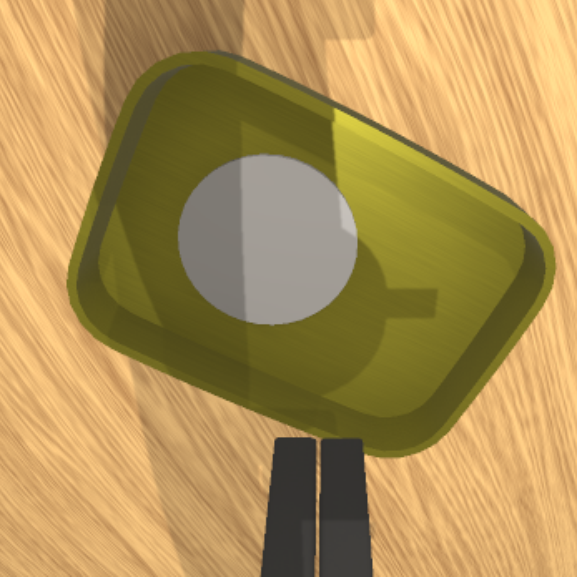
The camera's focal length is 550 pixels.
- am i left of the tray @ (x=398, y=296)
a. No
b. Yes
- b.
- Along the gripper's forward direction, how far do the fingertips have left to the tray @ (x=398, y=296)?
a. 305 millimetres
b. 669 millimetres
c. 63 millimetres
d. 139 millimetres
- d.
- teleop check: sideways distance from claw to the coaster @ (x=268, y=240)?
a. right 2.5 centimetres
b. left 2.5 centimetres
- b.
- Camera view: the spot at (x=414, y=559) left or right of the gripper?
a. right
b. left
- a.
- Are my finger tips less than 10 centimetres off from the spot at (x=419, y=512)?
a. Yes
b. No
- b.
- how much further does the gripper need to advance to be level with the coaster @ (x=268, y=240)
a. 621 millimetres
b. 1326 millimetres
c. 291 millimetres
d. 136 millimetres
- d.
